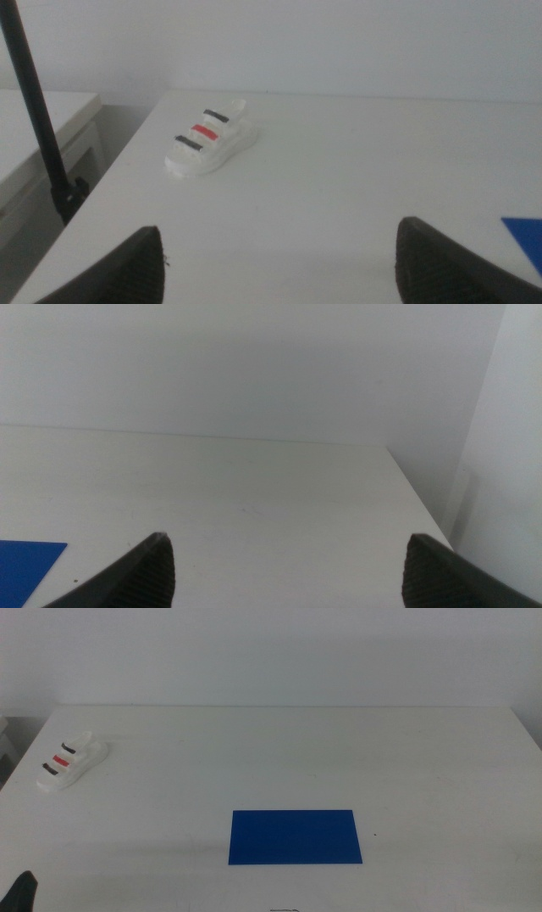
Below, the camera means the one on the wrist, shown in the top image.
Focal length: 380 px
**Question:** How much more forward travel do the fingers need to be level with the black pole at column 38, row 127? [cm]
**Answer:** 31.6

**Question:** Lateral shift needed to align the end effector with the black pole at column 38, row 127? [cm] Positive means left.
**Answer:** 26.4

